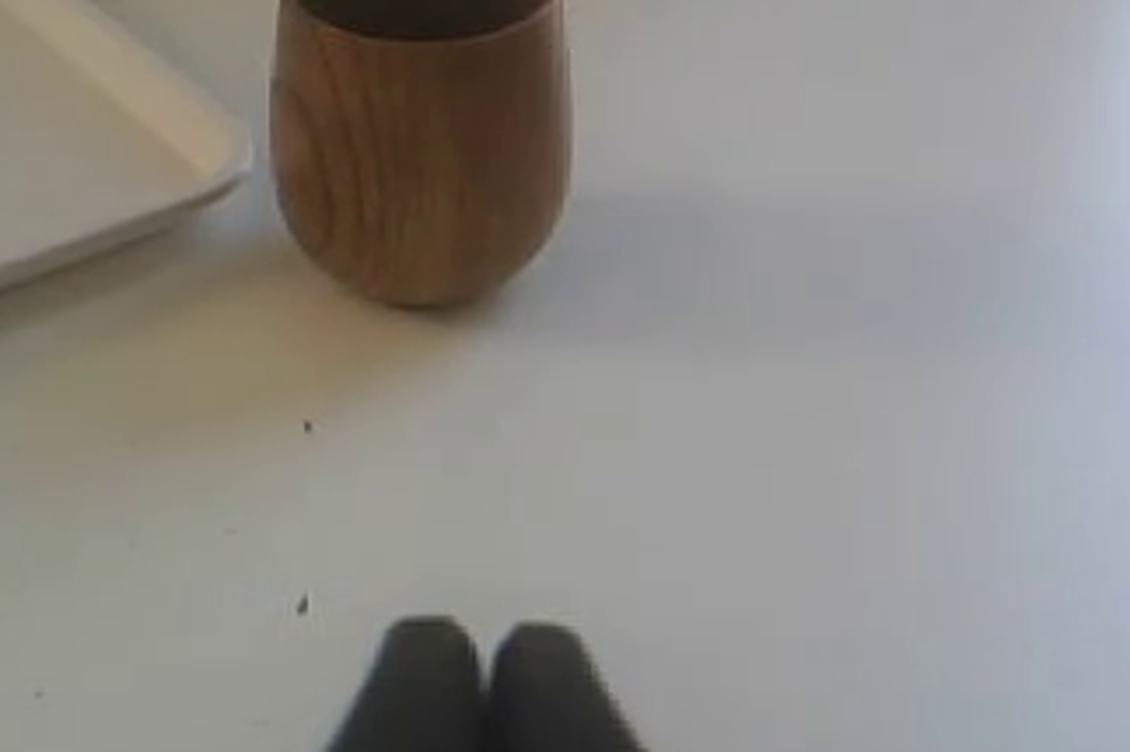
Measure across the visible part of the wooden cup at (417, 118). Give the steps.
Physical size ~ 7.8 cm
Edges: (271, 118), (568, 118)
Size in the image = 568 - 271 = 297 px
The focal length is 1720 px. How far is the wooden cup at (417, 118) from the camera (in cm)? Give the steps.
Distance = focal length * physical size / size in the image = 1720 * 7.8 / 297 = 45.2 cm
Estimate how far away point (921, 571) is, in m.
0.39
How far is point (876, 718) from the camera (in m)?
0.35
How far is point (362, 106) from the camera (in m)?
0.43
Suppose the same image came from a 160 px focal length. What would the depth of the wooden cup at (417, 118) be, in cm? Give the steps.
Distance = focal length * physical size / size in the image = 160 * 7.8 / 297 = 4.2 cm
